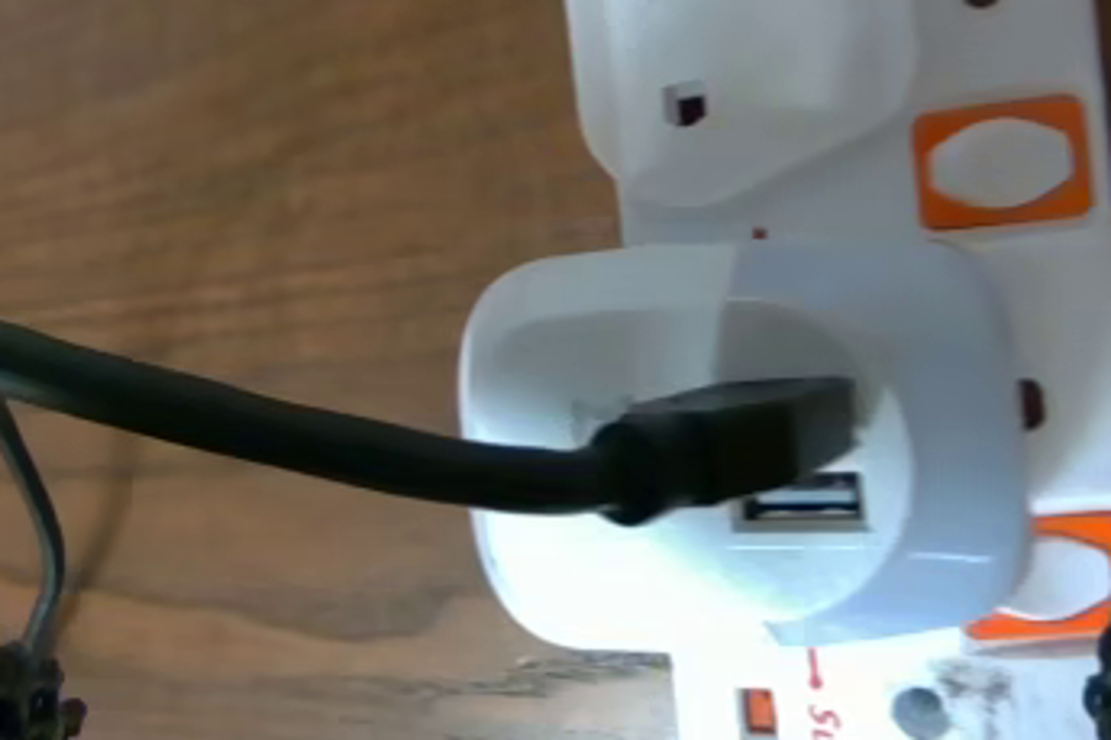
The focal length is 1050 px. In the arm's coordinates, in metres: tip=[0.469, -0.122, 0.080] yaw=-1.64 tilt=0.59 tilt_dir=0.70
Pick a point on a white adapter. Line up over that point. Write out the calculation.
White adapter: pixel (838, 21)
Spot straight below the gripper: (649, 609)
Error right in the picture ≈ 0.016 m
Error up in the picture ≈ 0.073 m
Picture right, in the arm's axes = (cos(yaw), sin(yaw)) = (cos(-1.64), sin(-1.64)) = (-0.069, -0.998)
Picture up, in the arm's axes = (-sin(yaw), cos(yaw)) = (0.998, -0.069)
Move = error right × picture right + error up × picture up = 0.016 × (-0.069, -0.998) + 0.073 × (0.998, -0.069) = (0.072, -0.021) m
New position = tip + move = (0.469, -0.122) + (0.072, -0.021) = (0.541, -0.143) m
Distance to move = √(0.072² + (-0.021)²) = 0.075 m
Lined up before moving (within 0.02 m)? 0.075 ≥ 0.02, so no
